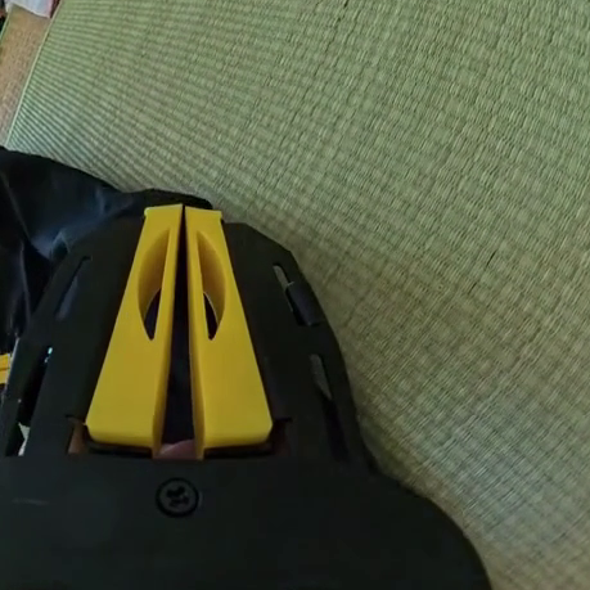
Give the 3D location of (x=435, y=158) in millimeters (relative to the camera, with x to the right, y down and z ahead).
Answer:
(63, -54, 147)

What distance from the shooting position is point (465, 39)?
0.13 metres

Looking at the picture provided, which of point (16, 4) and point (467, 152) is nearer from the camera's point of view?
point (467, 152)

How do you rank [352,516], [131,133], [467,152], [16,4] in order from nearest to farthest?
[352,516] → [467,152] → [131,133] → [16,4]

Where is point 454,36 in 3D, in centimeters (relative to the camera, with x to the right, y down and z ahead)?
(8.1, -10.7, 13.2)

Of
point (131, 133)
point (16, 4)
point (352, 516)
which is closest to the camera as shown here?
point (352, 516)

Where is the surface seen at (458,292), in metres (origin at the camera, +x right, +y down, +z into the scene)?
(0.069, 0.001, 0.150)

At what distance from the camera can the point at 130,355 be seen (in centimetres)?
6.8

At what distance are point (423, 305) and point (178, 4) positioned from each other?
262 millimetres

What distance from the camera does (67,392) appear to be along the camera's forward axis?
0.192 feet

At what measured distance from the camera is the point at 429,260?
0.506ft

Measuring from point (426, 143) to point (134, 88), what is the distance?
8.83 inches

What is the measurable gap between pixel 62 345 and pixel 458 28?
0.19 meters

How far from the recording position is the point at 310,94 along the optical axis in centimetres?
16.8

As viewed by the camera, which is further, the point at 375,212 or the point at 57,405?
the point at 375,212

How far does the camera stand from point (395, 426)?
0.17 m

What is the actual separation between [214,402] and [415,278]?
0.12 m

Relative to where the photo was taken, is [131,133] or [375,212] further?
[131,133]

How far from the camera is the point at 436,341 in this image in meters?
0.16

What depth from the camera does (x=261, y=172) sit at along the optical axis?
0.19 metres

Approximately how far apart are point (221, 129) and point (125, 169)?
0.327ft

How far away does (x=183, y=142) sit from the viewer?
211 mm

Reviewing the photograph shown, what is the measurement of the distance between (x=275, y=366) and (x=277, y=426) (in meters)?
0.01
